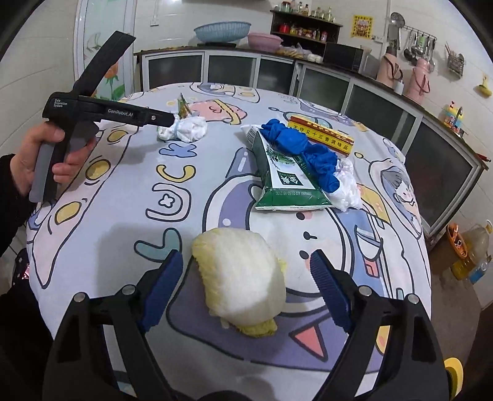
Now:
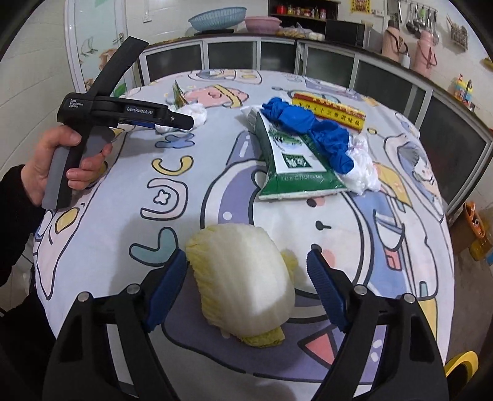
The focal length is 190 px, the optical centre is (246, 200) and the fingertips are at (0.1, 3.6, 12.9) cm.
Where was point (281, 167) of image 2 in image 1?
[276, 182]
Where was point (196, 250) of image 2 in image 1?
[202, 249]
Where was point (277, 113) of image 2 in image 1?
[275, 135]
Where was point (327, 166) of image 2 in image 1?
[316, 185]
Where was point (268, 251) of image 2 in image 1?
[266, 254]
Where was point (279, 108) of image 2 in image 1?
[277, 129]
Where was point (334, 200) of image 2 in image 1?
[320, 215]
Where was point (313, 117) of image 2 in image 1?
[306, 140]
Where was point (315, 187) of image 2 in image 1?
[305, 202]
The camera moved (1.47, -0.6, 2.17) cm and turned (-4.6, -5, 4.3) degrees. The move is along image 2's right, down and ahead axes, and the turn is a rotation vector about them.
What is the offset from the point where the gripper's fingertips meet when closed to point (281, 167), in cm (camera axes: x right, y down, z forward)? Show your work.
Same point in image 1: (276, 182)
Lens distortion: too large to triangulate
Depth by eye ≈ 17.0 cm
Right of the camera = (x - centre x) * depth / focal length = (281 - 246) * 17.0 / 190 = 3.1 cm
Down from the camera = (y - centre y) * depth / focal length = (167 - 200) * 17.0 / 190 = -3.0 cm
From the fingertips = (right, down, depth) - fingertips = (3.1, -3.0, 17.0) - (0.1, 3.6, 12.9) = (3.0, -6.6, 4.1) cm
Is that point where the fingertips would close? no
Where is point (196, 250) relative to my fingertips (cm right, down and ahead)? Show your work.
Same point in image 1: (202, 249)
Lens distortion: small
With the camera's turn undone = (202, 249) rotated by (4.6, 5, -4.3) degrees = (223, 235)
Shift in x = 223 - 196 = 27 px
Pixels from centre = 223 - 246 = -23 px
Depth = (focal length * move right - pixels from centre * move ahead) / shift = (190 * 1.47 - (-23) * 2.17) / 27 = (279.3 - (-49.91)) / 27 = 329.21 / 27 = 12.2 cm
Right of the camera ≈ -3.4 cm
Down from the camera ≈ 3.4 cm
From the fingertips = (right, down, depth) - fingertips = (-3.4, 3.4, 12.2) - (0.1, 3.6, 12.9) = (-3.5, -0.2, -0.7) cm
Is that point where the fingertips would close? maybe
